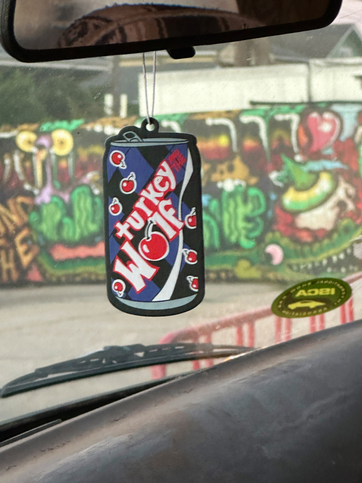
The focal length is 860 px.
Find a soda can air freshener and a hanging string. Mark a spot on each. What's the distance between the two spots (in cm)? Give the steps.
Soda can air freshener: pixel (152, 222), depth ≈ 42.3 cm
Hanging string: pixel (153, 88), depth ≈ 44.5 cm
Offset across the image ≈ 7.0 cm
Depth offset = 44.5 − 42.3 = 2.2 cm
Distance = √(offset across the image² + depth offset²) = √(7.0² + 2.2²) = 7.3 cm
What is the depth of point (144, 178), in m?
0.420
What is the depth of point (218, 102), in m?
0.469
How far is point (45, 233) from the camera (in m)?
0.445
